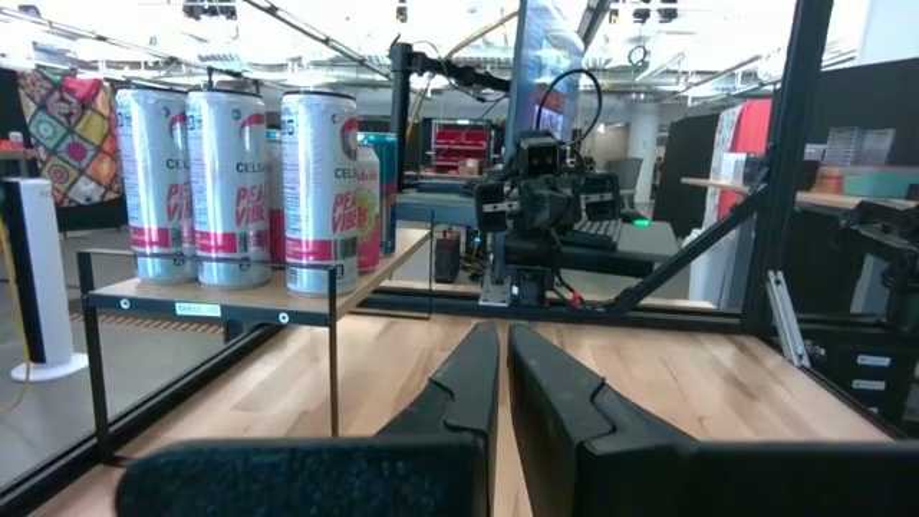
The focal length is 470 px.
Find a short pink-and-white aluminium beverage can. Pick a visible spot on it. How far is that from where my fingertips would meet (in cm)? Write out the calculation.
Where the fingertips would meet: pixel (506, 344), depth ≈ 11.0 cm
Short pink-and-white aluminium beverage can: pixel (318, 112), depth ≈ 33.4 cm
Ahead = object depth − fingertip depth = 33.4 − 11.0 = 22.4 cm
Right of the fingertips ≈ -11.5 cm
Down from the fingertips ≈ -12.7 cm
Total distance = √(ahead² + right² + down²) = √(22.4² + (-11.5)² + (-12.7)²) = 28.2 cm
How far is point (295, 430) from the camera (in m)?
0.439
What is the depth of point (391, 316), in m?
0.760
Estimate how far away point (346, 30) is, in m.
4.295
